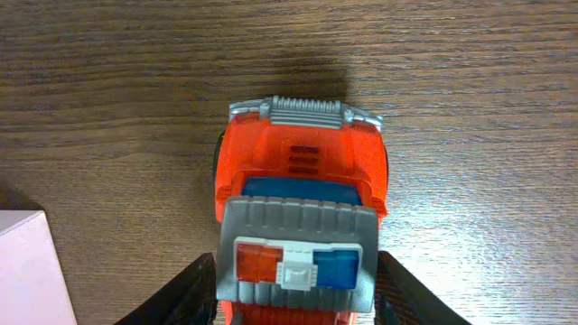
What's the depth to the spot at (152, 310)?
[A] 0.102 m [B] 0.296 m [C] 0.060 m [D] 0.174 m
[C]
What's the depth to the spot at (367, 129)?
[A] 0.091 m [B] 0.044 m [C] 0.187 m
[A]
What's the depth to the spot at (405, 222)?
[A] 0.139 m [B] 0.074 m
[A]
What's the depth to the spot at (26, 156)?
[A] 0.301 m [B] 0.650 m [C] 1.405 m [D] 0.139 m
[D]
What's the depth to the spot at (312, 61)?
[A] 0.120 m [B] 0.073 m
[A]
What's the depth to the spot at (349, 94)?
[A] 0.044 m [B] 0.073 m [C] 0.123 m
[C]
